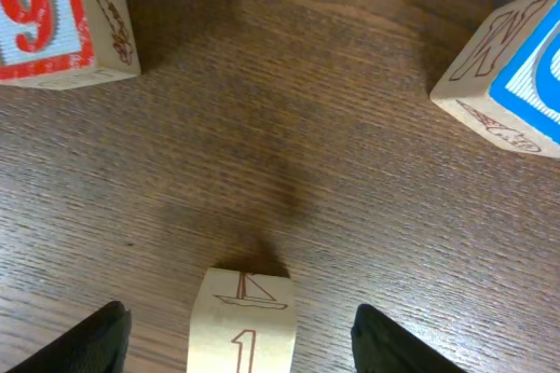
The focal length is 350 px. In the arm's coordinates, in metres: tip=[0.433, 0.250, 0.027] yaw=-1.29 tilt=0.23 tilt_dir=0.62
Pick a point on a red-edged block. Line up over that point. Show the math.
Red-edged block: pixel (55, 43)
Going straight down, the gripper lands at: (237, 321)
Error right in the picture ≈ -0.046 m
Error up in the picture ≈ 0.073 m
Picture right, in the arm's axes = (cos(yaw), sin(yaw)) = (cos(-1.29), sin(-1.29)) = (0.277, -0.961)
Picture up, in the arm's axes = (-sin(yaw), cos(yaw)) = (0.961, 0.277)
Move = error right × picture right + error up × picture up = -0.046 × (0.277, -0.961) + 0.073 × (0.961, 0.277) = (0.057, 0.064) m
Goal = tip + move = (0.433, 0.250) + (0.057, 0.064) = (0.490, 0.314) m
Distance to move = √(0.057² + 0.064²) = 0.086 m
Already lined up (within 0.02 m)? 0.086 ≥ 0.02, so no
